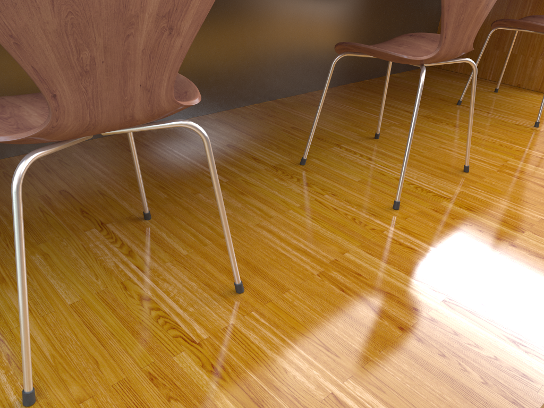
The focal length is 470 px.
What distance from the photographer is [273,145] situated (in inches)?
65.4

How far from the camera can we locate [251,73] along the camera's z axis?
6.50 feet

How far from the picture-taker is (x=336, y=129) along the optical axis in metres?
1.84

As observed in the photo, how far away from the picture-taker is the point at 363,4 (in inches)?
90.3

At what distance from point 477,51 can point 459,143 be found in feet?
4.05

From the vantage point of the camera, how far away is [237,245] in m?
1.10

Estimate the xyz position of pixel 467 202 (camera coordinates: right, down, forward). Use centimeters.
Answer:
(57, -1, 137)

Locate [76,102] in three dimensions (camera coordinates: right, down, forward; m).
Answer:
(-0.25, -0.13, 0.61)

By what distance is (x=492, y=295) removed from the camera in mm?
998

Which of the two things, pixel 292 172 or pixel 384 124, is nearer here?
pixel 292 172

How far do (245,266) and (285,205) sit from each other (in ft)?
0.98

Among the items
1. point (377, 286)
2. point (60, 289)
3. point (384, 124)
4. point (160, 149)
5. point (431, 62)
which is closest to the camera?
point (60, 289)

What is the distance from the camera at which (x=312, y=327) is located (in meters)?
0.88

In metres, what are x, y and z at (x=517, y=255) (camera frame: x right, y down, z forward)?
(0.59, 0.13, 1.14)

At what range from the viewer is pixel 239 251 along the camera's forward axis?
1.09 m

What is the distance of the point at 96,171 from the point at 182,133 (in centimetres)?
40

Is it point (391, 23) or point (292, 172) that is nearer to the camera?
point (292, 172)

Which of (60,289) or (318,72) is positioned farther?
(318,72)

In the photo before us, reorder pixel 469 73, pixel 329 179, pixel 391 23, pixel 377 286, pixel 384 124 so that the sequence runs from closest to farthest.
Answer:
pixel 377 286, pixel 329 179, pixel 384 124, pixel 391 23, pixel 469 73

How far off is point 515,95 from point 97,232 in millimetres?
2253

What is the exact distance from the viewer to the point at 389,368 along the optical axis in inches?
31.8

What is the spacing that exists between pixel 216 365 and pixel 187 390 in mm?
66

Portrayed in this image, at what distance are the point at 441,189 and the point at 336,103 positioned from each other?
0.85 metres
